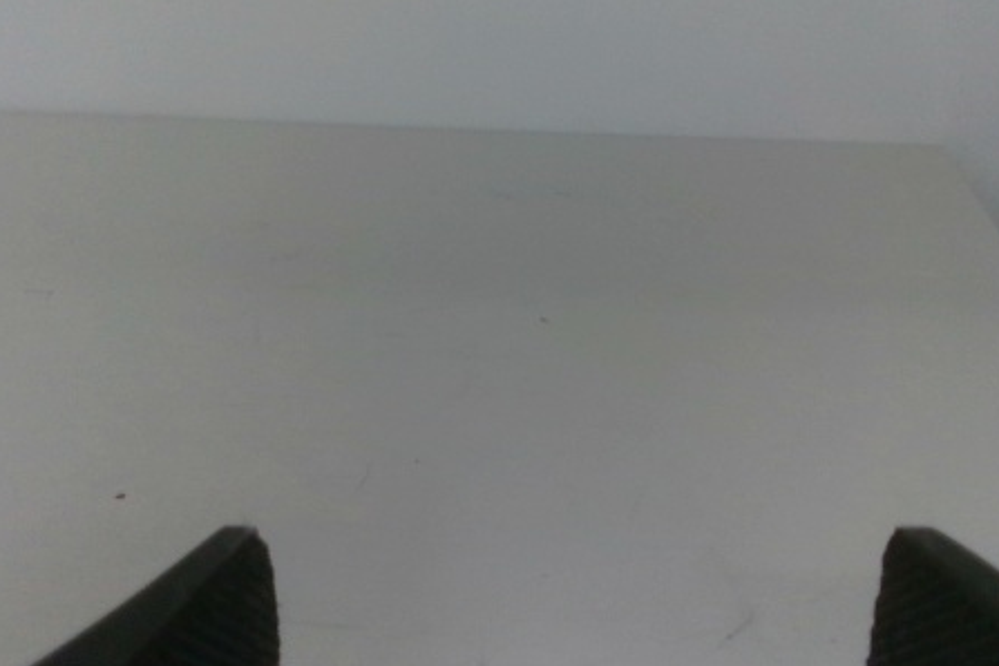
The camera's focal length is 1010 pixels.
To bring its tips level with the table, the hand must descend 0.154 meters.
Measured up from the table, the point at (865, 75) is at 0.036 meters.
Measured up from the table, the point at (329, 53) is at 0.040 meters.
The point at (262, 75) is 0.025 meters above the table.
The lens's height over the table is 0.246 meters.
